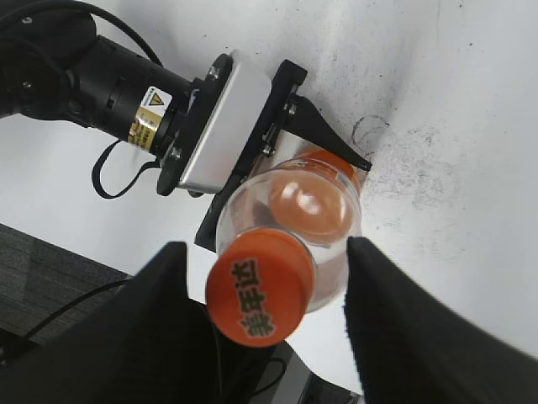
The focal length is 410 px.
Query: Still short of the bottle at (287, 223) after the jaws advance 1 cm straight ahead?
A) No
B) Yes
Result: B
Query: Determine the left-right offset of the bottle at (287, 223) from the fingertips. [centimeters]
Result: right: 0.8 cm
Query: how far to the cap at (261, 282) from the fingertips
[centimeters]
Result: 1.6 cm
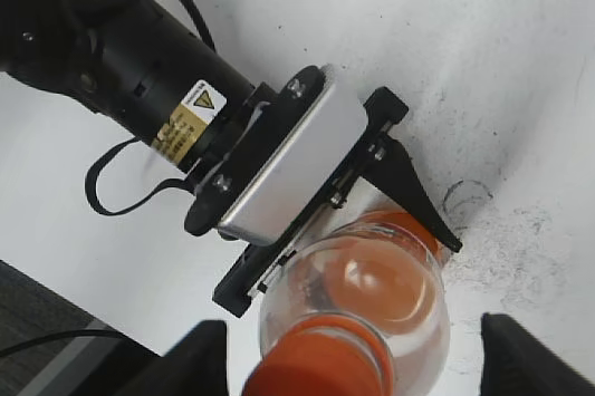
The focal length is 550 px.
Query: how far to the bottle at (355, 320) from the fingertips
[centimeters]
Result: 0.9 cm
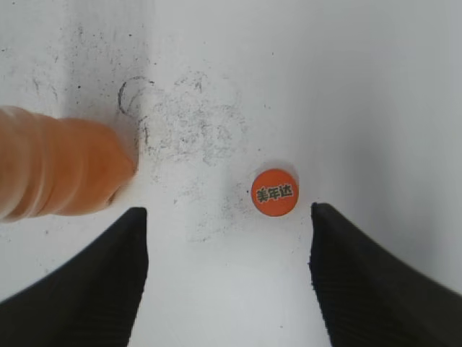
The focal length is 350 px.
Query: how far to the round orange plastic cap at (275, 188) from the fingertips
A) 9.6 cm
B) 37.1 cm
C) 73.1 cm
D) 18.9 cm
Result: A
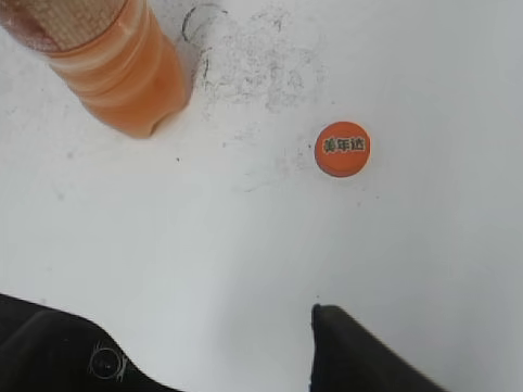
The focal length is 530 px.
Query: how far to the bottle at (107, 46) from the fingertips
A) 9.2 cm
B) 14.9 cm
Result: B
